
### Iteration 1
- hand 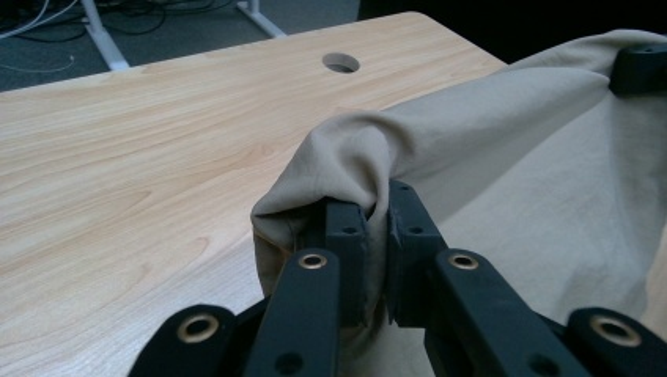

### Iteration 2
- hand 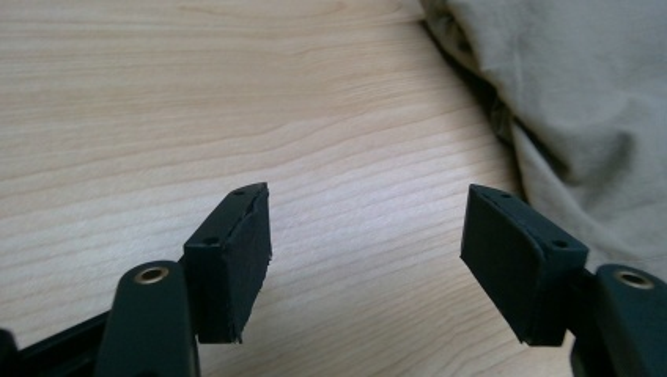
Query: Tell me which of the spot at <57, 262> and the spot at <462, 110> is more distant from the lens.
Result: spot at <462, 110>
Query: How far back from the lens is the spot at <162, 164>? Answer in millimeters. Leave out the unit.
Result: 135
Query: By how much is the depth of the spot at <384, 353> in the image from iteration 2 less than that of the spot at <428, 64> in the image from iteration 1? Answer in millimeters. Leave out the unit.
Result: 369
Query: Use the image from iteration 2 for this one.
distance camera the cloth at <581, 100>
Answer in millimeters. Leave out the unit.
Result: 160
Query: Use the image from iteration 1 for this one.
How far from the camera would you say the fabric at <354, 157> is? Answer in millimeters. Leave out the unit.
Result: 101
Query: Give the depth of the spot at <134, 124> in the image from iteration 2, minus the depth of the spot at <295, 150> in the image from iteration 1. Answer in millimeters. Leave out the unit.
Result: -184
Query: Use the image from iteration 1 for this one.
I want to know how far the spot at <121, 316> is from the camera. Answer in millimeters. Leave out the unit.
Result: 208
